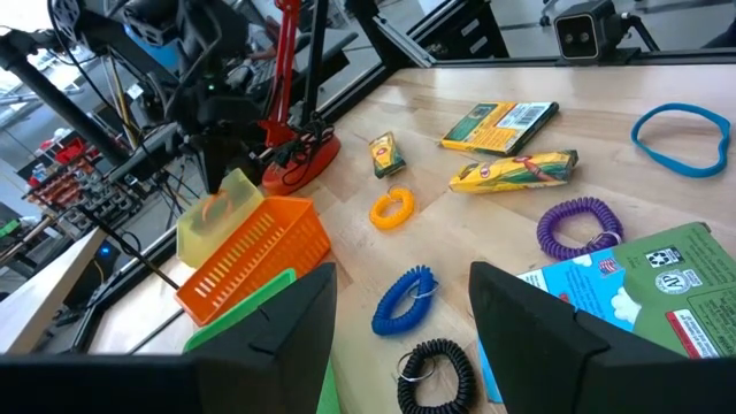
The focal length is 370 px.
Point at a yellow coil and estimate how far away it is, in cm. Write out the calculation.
Position in the image: (392, 207)
Endpoints: (375, 227), (411, 191)
Apparent span = sqrt((411 - 375)^2 + (227 - 191)^2) = 51 px
True span: about 5.1 cm
Distance = focal length * true span / apparent span = 370 * 5.1 / 51 = 37.0 cm
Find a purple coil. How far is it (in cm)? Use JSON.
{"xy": [580, 225], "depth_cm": 24.3}
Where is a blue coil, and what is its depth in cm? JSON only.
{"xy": [407, 298], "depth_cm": 28.2}
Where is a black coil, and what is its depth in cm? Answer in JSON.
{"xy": [434, 370], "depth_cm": 22.6}
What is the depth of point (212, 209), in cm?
61.3
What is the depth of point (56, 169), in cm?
480.4
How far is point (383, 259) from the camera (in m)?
0.34
